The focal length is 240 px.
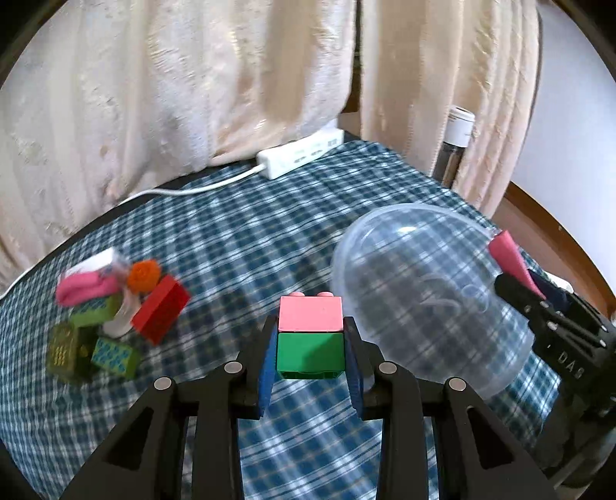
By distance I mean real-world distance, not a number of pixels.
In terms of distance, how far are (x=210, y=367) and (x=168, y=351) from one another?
4.8 cm

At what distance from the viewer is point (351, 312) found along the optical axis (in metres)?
0.18

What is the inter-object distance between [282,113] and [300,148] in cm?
7.0

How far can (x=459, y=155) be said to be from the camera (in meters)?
0.52

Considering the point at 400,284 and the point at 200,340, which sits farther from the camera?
the point at 400,284

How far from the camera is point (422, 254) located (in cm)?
25.6

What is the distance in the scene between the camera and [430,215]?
0.27 m

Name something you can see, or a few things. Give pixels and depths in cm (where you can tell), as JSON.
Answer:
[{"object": "clear bowl", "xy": [424, 292]}, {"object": "checked bench", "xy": [239, 246], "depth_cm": 27.0}, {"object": "pink-and-green block", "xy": [310, 335], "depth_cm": 10.5}]

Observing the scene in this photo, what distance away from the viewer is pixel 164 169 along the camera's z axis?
1.140 ft

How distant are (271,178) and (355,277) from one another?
0.735 feet

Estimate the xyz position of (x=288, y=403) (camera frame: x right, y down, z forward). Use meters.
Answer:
(-0.015, 0.111, 0.159)

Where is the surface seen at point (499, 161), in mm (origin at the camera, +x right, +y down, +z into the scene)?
(1019, -531, 877)

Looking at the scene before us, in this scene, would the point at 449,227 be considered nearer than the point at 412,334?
No

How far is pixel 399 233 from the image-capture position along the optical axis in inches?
10.92

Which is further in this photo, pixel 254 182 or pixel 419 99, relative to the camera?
pixel 419 99

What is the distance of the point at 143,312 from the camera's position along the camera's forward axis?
176mm

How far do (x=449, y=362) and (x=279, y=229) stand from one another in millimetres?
239

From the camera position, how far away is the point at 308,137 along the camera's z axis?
1.247ft
